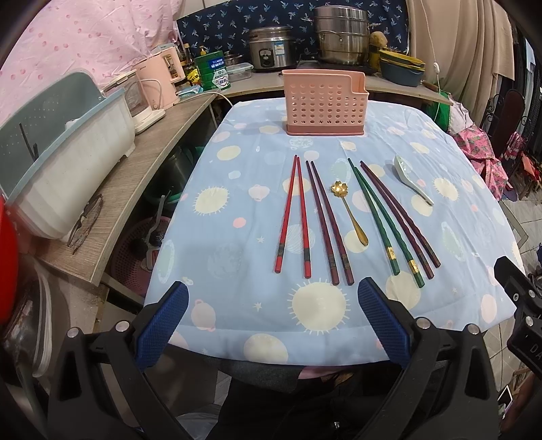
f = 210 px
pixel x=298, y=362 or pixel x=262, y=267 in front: pixel x=298, y=362
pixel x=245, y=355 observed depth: 20.0 centimeters
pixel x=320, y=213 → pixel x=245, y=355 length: 21.6 centimeters
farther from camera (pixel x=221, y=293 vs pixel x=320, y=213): pixel x=320, y=213
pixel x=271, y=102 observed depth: 60.0 centimeters
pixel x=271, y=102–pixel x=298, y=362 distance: 67.9 centimeters
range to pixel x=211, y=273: 26.1 centimeters
